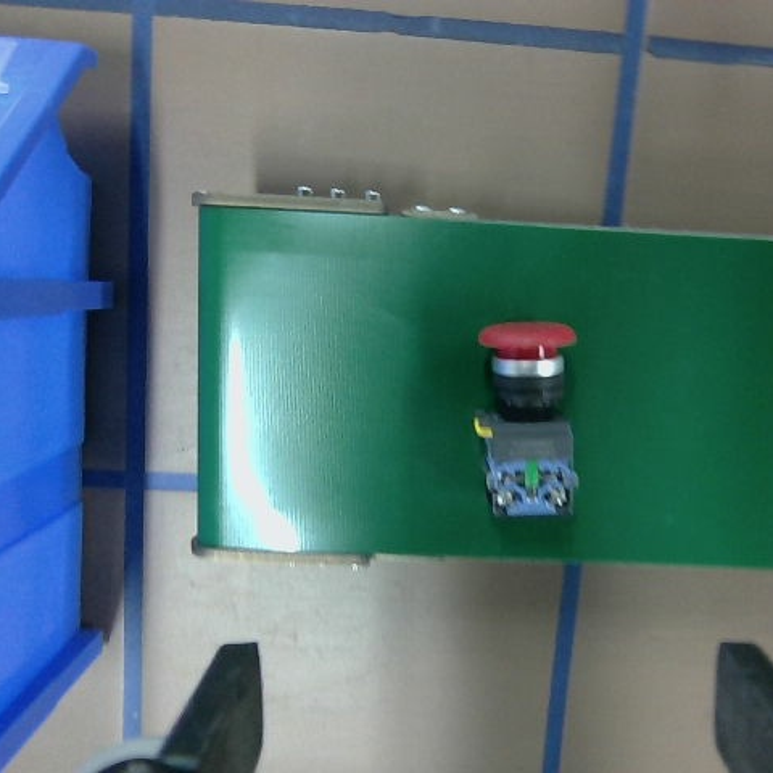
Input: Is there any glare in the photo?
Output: Yes, there is a bright white reflection on the left part of the green surface.
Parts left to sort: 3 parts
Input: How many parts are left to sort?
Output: There are 3 parts left to sort.
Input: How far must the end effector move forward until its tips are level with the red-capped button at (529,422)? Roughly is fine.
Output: 158 mm
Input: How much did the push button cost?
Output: Can't tell from the photo.
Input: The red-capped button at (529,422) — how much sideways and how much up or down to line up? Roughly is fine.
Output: right 25 mm / up 26 mm
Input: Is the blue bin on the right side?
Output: No, it's on the left.
